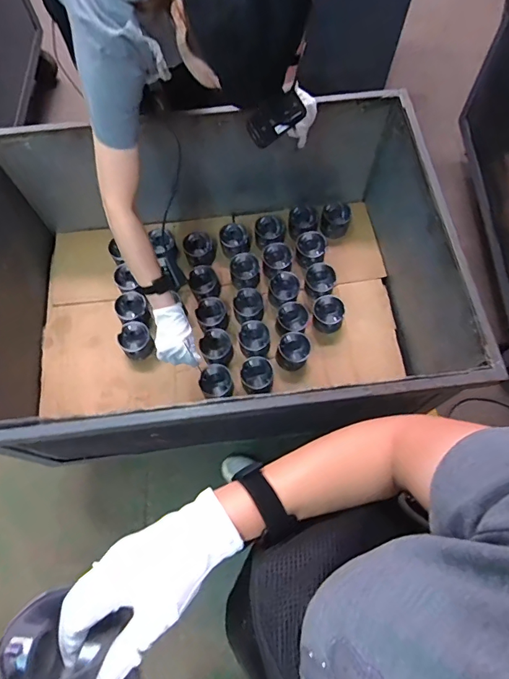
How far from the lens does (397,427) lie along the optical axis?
0.393 m

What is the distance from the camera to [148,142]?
109.1cm

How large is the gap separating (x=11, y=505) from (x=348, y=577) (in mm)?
1352

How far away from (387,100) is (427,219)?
32.2 cm

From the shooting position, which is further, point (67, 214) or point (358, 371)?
point (67, 214)

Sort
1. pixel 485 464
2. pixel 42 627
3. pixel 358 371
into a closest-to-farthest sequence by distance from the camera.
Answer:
pixel 485 464, pixel 42 627, pixel 358 371

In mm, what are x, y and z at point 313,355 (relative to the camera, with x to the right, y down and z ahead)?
(161, 44, 1187)

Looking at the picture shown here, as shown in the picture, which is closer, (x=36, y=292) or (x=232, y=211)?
(x=36, y=292)

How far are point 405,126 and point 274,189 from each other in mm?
391

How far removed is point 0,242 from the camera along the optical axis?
3.601 ft

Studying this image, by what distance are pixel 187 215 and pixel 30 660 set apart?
1.238 meters

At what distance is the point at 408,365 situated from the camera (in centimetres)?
118.2

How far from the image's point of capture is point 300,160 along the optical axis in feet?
4.078

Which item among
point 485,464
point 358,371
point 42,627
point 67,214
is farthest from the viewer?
point 67,214

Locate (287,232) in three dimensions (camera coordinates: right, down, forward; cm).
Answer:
(10.1, -32.8, 131.5)

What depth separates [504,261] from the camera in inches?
52.31

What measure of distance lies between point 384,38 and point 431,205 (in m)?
0.923

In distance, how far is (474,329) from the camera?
2.830 feet

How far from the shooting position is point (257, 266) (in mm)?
1242

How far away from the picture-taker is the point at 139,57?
2.217 ft

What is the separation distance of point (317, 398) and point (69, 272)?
0.927 meters

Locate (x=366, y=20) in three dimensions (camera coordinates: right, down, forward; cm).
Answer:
(39.1, -111.6, 150.7)
